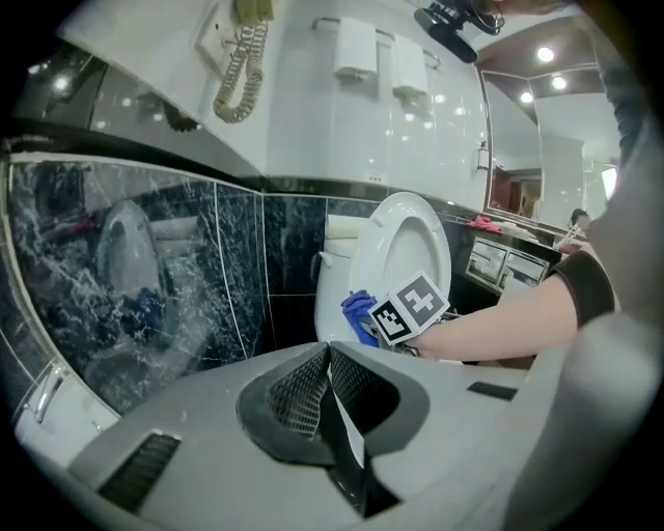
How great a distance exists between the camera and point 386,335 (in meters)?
0.218

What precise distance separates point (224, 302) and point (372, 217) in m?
0.366

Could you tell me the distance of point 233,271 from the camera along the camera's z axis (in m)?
0.277

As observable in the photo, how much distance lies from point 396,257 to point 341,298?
0.196 m

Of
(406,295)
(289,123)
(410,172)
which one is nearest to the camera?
(406,295)

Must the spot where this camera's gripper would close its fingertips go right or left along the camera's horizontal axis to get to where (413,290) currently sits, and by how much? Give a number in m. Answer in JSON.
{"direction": "right", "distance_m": 0.103}

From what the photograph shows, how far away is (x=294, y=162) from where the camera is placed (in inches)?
18.66

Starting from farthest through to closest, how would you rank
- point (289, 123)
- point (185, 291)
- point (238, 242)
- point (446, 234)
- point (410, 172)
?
point (446, 234) → point (410, 172) → point (289, 123) → point (238, 242) → point (185, 291)

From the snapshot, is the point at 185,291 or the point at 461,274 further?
the point at 461,274

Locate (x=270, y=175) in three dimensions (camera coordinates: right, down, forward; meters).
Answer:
(-0.203, -0.302, 0.475)

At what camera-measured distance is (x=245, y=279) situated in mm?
343

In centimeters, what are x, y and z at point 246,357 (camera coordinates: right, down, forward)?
(-19.3, 21.5, 30.7)

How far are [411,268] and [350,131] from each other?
51.8 centimetres

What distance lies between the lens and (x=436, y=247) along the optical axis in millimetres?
426

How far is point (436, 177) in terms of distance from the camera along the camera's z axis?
57.8 cm

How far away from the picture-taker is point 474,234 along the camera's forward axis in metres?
0.510

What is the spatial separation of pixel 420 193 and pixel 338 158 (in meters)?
0.382

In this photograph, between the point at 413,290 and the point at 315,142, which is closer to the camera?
the point at 413,290

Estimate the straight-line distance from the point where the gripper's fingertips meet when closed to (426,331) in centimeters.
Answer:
16.3

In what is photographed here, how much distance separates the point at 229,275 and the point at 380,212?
362 millimetres

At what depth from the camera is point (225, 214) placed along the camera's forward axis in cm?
23.0

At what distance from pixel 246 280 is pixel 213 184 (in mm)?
234

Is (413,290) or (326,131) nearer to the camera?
(413,290)

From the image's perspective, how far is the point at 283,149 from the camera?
452 mm

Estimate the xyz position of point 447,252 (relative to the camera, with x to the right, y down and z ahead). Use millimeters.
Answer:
(366, -37, 422)

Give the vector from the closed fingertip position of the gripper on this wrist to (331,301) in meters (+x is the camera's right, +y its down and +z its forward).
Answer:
(-0.003, 0.065, 0.383)

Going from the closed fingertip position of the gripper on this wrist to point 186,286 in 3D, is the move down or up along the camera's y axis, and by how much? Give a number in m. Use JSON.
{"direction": "up", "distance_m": 0.029}
